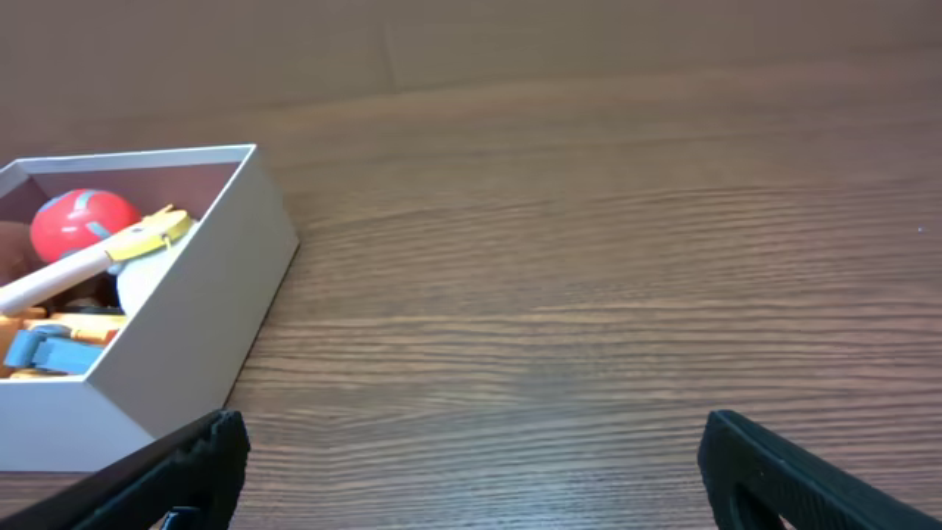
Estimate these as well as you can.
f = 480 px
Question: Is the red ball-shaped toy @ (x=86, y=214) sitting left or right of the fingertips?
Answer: Left

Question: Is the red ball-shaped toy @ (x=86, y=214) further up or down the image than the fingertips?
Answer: Up

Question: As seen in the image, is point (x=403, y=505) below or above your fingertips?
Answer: Below

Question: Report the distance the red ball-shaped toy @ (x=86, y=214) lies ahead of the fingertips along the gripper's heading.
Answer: 20.6 cm

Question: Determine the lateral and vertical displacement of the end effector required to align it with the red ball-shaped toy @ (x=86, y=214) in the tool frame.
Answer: Left by 23.8 cm, down by 2.3 cm

